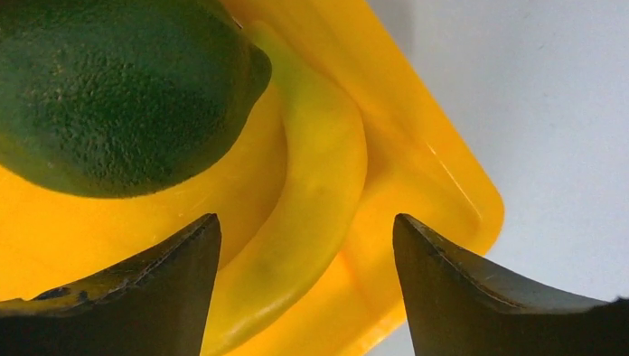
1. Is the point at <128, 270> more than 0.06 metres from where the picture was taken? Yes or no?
yes
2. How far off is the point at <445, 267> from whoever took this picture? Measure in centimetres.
roughly 9.3 centimetres
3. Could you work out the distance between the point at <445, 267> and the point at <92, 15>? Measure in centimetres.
roughly 10.4 centimetres
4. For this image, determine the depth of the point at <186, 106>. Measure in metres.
roughly 0.102 metres
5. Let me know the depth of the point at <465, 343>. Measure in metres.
roughly 0.081 metres
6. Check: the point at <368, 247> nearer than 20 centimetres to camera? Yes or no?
yes
